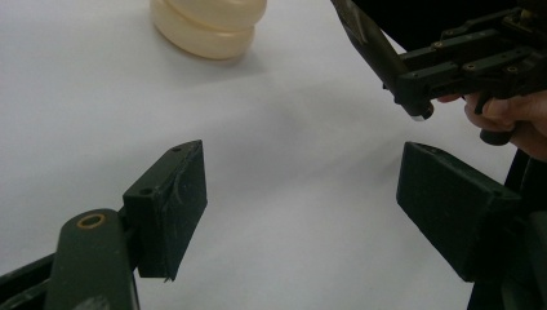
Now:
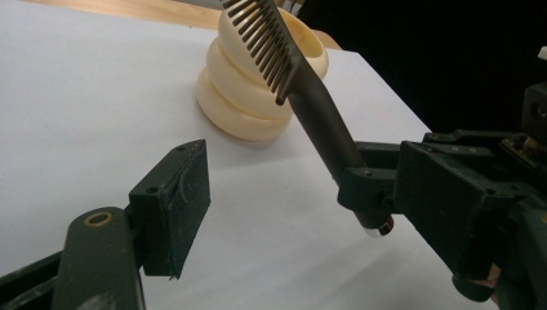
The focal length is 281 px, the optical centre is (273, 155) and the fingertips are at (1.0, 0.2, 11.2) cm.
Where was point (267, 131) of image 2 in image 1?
[238, 45]
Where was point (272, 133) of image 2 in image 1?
[243, 46]
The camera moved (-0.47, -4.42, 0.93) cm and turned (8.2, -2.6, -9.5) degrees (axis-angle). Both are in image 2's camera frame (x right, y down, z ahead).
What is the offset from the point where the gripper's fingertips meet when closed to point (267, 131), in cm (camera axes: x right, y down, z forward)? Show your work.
Same point in image 1: (238, 45)
Lens distortion: small
Corrected for the turn = (238, 45) rotated by (-8.2, 2.6, 9.5) degrees = (267, 86)
Disparity in y = 86 - 131 = -45 px
Pixels from centre = 86 - 155 = -69 px
Depth = (focal length × move down - pixels from centre × move ahead) / disparity = (281 × (-4.42) - (-69) × 0.93) / (-45) = (-1242.02 - (-64.17)) / (-45) = -1177.85 / (-45) = 26.2 cm
Right of the camera = (x - centre x) × depth / focal length = (267 - 273) × 26.2 / 281 = -0.6 cm
Down from the camera = (y - centre y) × depth / focal length = (131 - 155) × 26.2 / 281 = -2.2 cm
From the fingertips = (right, down, depth) - fingertips = (-0.6, -2.2, 26.2) - (1.0, 0.2, 11.2) = (-1.6, -2.4, 15.0) cm
Between the fingers? no
